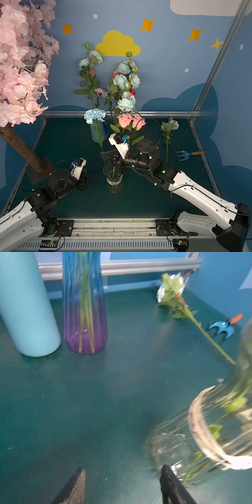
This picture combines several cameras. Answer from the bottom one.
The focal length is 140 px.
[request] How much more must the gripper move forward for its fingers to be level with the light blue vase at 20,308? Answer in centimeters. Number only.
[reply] 20.3
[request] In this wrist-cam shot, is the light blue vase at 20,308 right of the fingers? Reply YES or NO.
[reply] NO.
